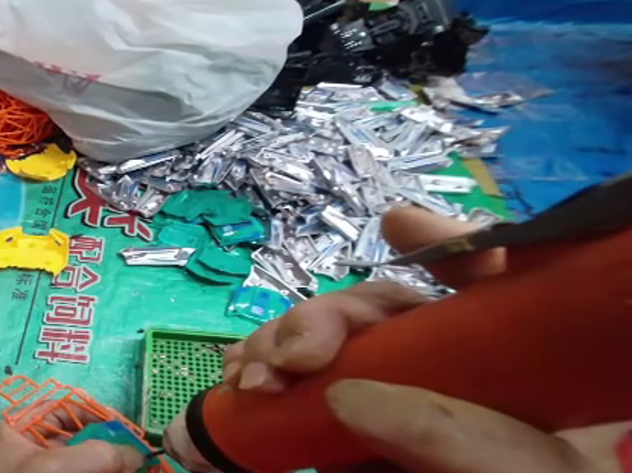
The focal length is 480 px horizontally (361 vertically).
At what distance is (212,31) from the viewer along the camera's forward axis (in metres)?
0.40

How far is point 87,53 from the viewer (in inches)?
14.25

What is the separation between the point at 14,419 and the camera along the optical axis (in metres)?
0.21

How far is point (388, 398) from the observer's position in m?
0.12

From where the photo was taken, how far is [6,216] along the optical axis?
389mm

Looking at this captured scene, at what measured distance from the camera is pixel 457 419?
12.4cm

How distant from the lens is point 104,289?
1.202 ft

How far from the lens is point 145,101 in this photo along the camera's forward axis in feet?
1.36
